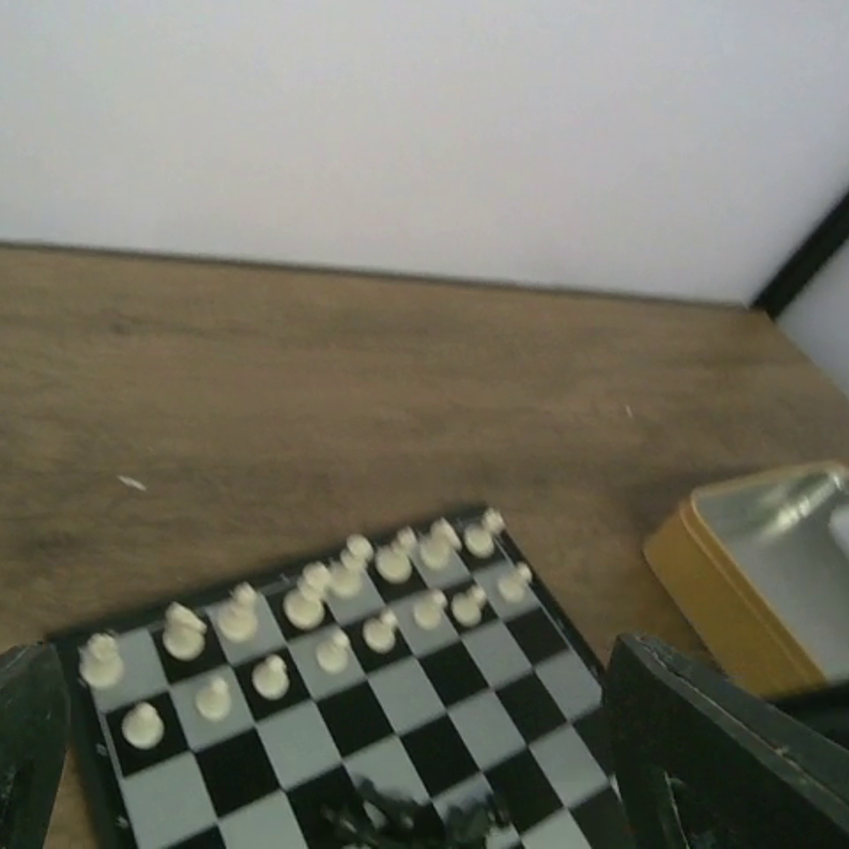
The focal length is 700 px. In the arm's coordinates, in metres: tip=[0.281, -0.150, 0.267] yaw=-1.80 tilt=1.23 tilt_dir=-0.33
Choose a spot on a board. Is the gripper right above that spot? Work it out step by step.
Board: pixel (464, 715)
Going straight down, the gripper lands: below the image
Gap right in the image ≈ 0.132 m
Gap up in the image ≈ 0.103 m
Image right, in the arm's axes = (cos(yaw), sin(yaw)) = (cos(-1.80), sin(-1.80)) = (-0.227, -0.974)
Image up, in the arm's axes = (-sin(yaw), cos(yaw)) = (0.974, -0.227)
Move = gap right × image right + gap up × image up = 0.132 × (-0.227, -0.974) + 0.103 × (0.974, -0.227) = (0.070, -0.152) m
Goal = tip + move = (0.281, -0.150) + (0.070, -0.152) = (0.351, -0.302) m
Length of the move = √(0.070² + (-0.152)²) = 0.167 m
Lined up (within 0.02 m)? 0.167 ≥ 0.02, so no
